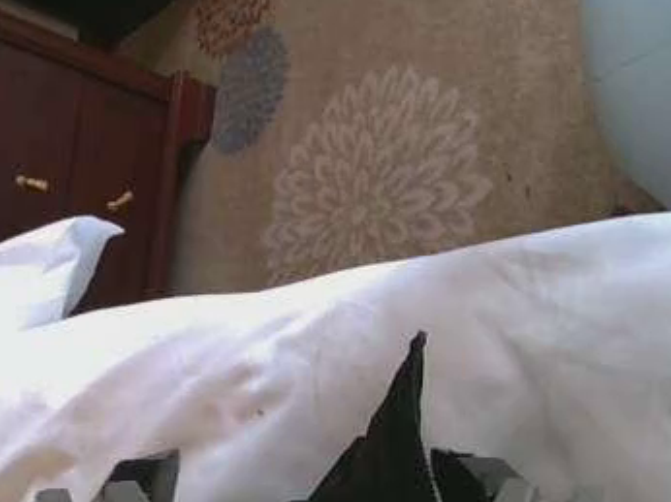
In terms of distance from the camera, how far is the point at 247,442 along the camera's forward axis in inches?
12.28

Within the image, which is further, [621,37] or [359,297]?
[621,37]

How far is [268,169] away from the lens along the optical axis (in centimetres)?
136.0

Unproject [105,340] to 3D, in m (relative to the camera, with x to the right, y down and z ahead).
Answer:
(-0.139, 0.054, 0.450)

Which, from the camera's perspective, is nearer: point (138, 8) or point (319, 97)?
point (319, 97)

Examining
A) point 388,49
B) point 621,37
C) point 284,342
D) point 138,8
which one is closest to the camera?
point 284,342

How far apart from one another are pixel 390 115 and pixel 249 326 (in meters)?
0.852

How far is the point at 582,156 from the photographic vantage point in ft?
3.013

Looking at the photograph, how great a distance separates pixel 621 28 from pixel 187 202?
103.7cm

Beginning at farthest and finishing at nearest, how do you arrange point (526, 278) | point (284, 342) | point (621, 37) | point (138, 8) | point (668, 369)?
point (138, 8), point (621, 37), point (284, 342), point (526, 278), point (668, 369)

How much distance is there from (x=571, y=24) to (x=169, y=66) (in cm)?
101.7

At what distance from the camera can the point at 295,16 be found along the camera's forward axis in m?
1.405

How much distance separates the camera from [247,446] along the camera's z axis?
31.1 centimetres

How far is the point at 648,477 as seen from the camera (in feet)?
0.637

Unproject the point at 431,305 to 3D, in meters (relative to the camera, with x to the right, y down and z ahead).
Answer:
(0.036, 0.021, 0.295)

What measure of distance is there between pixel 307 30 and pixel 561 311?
119.5cm

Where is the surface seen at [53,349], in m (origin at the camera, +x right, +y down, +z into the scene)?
(-0.183, 0.064, 0.479)

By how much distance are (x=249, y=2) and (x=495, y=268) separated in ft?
4.465

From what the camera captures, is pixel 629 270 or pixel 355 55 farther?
pixel 355 55

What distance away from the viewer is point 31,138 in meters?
1.287

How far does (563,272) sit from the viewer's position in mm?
267

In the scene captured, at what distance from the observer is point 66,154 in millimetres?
1331

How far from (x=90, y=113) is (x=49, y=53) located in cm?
12.3
